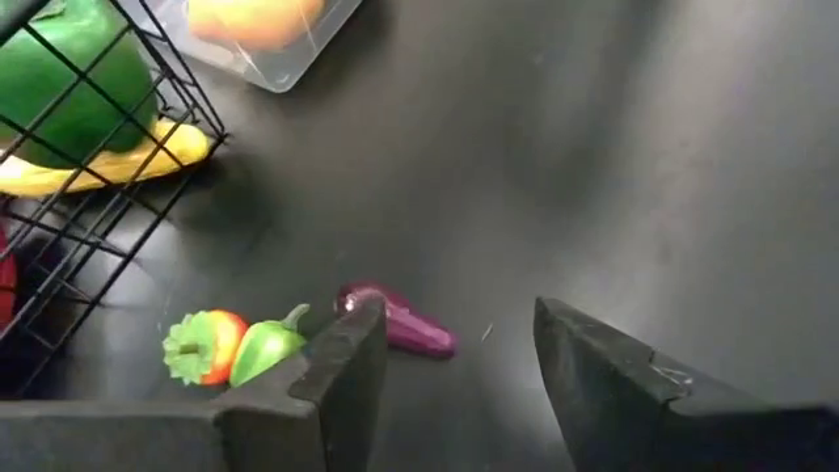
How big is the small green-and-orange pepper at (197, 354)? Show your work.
Physical span: about 3.3 cm
Edges: (186, 385), (213, 310)
Apparent span = sqrt((213 - 186)^2 + (385 - 310)^2) = 80 px
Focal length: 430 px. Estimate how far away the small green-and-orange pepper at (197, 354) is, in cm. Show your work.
Distance = focal length * physical span / apparent span = 430 * 3.3 / 80 = 17.7 cm
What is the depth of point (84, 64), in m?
0.163
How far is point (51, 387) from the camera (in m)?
0.214
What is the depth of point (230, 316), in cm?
19.2
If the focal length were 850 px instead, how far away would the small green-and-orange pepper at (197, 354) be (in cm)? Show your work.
Distance = focal length * physical span / apparent span = 850 * 3.3 / 80 = 35.1 cm
